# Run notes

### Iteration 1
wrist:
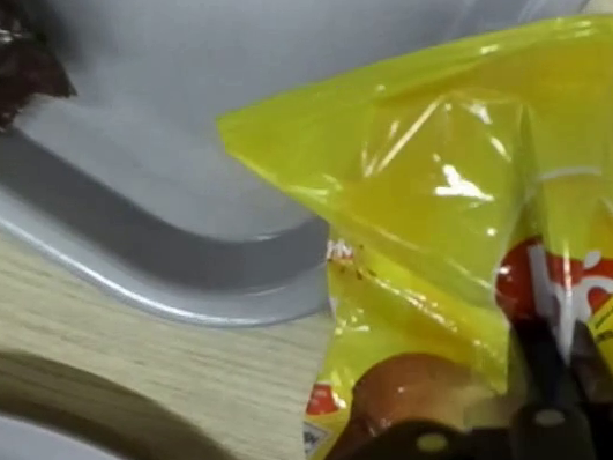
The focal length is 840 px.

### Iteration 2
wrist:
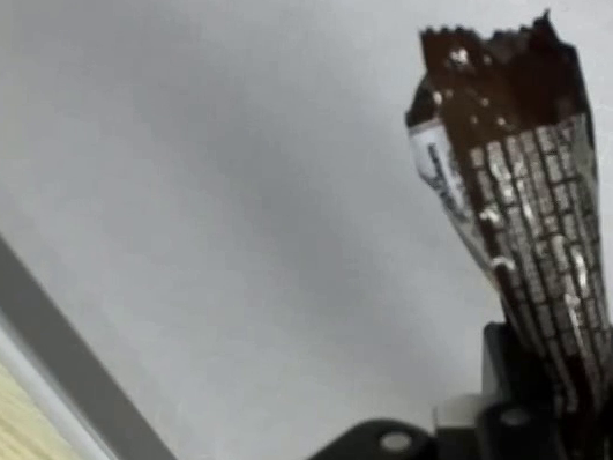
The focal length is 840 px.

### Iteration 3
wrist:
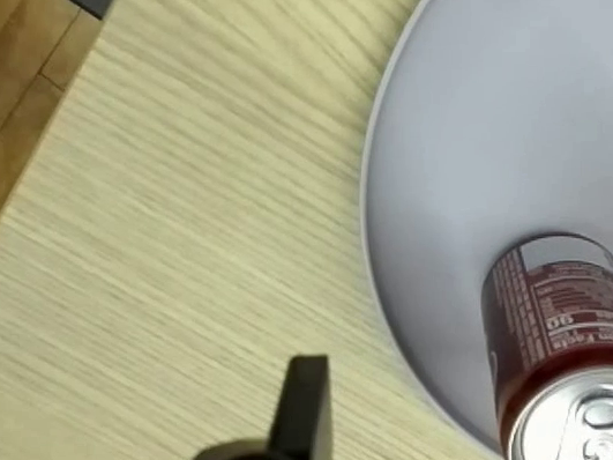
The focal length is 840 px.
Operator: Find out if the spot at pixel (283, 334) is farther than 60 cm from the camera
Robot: Nope.
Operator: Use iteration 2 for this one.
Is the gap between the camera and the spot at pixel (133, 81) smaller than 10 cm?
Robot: Nope.
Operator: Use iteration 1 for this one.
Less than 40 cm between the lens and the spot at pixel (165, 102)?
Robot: Yep.
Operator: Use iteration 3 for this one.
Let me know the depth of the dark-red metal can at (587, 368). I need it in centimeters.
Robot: 22.2 cm.
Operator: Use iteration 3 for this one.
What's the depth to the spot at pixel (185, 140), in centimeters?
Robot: 32.3 cm.
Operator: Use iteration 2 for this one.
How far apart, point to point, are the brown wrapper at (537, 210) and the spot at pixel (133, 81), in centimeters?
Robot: 17.8 cm.
